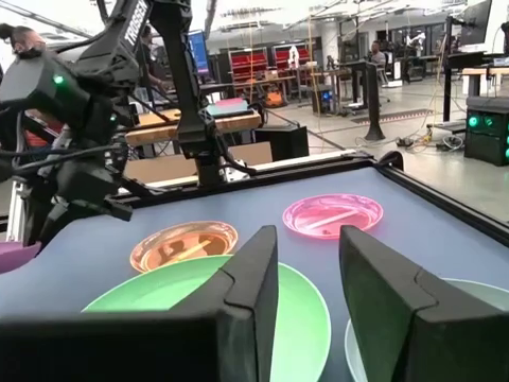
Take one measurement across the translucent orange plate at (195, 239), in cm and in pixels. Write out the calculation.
Actual size ≈ 15.7 cm
Edges: (131, 255), (235, 231)
Size in pixels = √((235 - 131)² + (255 - 231)²) = 107 px
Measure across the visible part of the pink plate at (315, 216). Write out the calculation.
Actual size ≈ 15.9 cm
Edges: (283, 216), (381, 216)
Size in pixels = 381 - 283 = 98 px
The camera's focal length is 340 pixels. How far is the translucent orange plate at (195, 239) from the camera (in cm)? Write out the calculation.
Distance from the camera = focal length · actual size / size in pixels = 340 · 15.7 / 107 = 49.9 cm
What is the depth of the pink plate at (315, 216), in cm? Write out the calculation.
Distance from the camera = focal length · actual size / size in pixels = 340 · 15.9 / 98 = 55.2 cm
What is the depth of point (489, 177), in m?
2.86
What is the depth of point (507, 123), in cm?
300.7
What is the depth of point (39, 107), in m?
0.36
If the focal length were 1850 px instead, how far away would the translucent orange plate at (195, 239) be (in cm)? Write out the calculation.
Distance from the camera = focal length · actual size / size in pixels = 1850 · 15.7 / 107 = 271.4 cm
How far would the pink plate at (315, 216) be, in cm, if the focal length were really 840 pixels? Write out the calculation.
Distance from the camera = focal length · actual size / size in pixels = 840 · 15.9 / 98 = 136.3 cm
